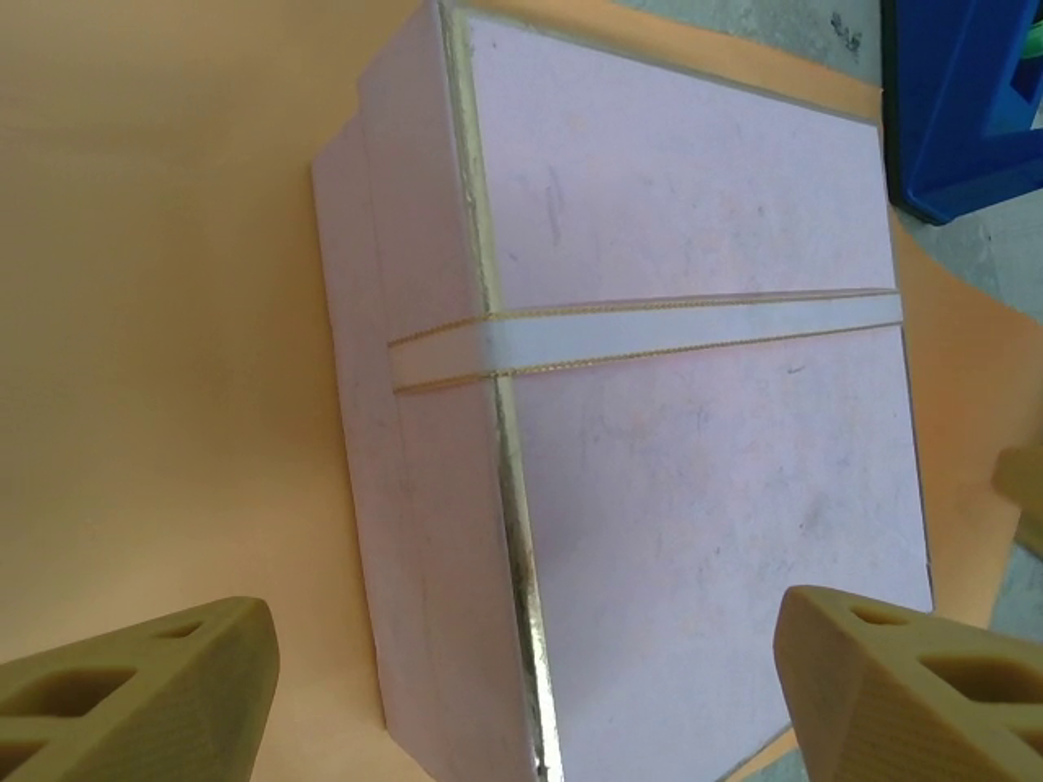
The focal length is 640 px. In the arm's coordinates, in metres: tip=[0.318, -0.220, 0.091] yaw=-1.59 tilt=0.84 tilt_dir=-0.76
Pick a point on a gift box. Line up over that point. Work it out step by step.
Gift box: at (610, 264)
Where the gripper would land: (477, 605)
Error right in the image: about 0.021 m
Error up in the image: about 0.058 m
Image right, in the arm's axes = (cos(yaw), sin(yaw)) = (cos(-1.59), sin(-1.59)) = (-0.019, -1.000)
Image up, in the arm's axes = (-sin(yaw), cos(yaw)) = (1.000, -0.019)
Move = error right * image right + error up * image up = 0.021 * (-0.019, -1.000) + 0.058 * (1.000, -0.019) = (0.058, -0.022) m
Goal = tip + move = (0.318, -0.220) + (0.058, -0.022) = (0.376, -0.242) m
Distance to move = sqrt(0.058^2 + (-0.022)^2) = 0.062 m
Lined up already (within 0.02 m)? 0.062 >= 0.02, so no
